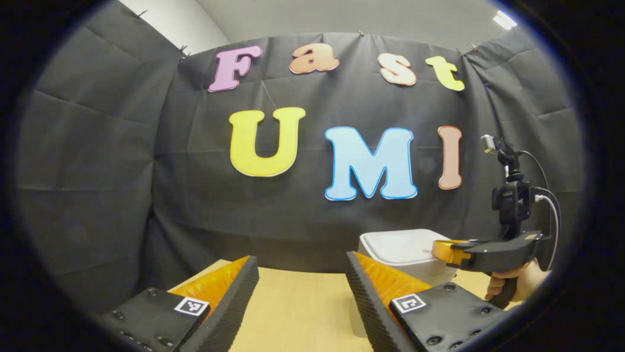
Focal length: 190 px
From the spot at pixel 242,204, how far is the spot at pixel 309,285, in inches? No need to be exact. 20
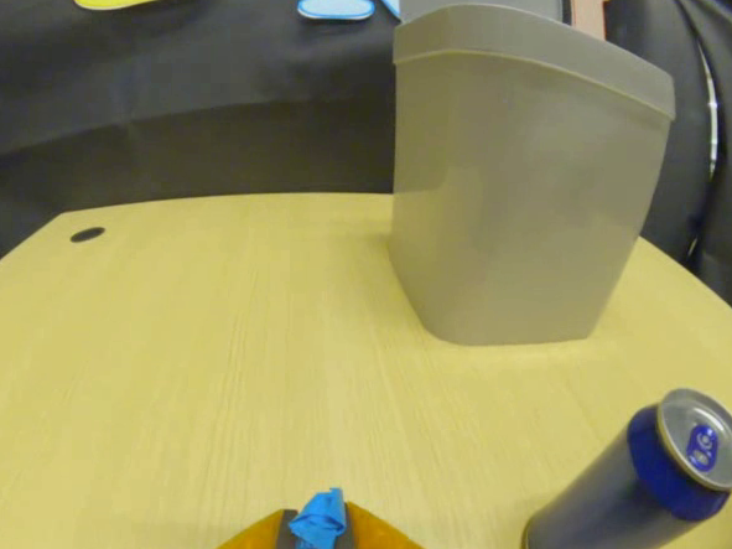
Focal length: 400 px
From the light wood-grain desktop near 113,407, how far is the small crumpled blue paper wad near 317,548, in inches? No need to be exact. 8
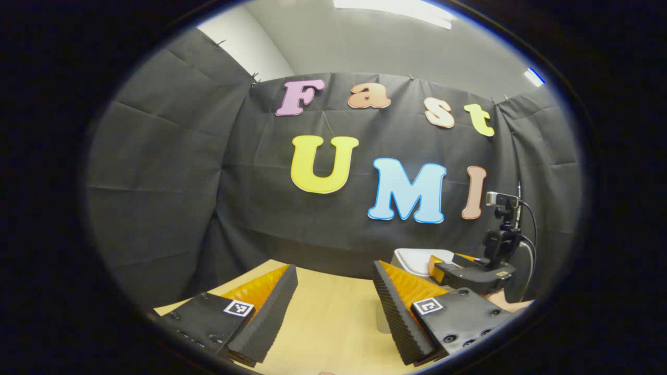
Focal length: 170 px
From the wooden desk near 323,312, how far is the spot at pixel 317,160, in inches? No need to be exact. 32
